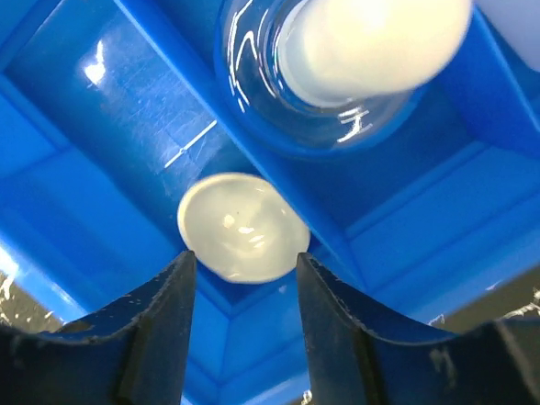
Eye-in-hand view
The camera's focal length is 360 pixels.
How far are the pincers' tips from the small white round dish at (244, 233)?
3 cm.
